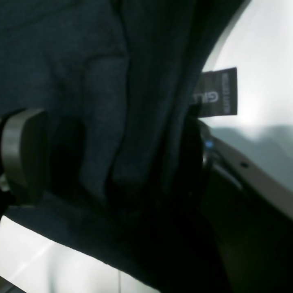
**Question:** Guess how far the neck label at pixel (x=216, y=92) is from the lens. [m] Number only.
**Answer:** 0.123

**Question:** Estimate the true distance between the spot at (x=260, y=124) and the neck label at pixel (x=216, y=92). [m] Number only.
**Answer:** 0.026

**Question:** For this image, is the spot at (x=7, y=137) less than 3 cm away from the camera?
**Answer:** no

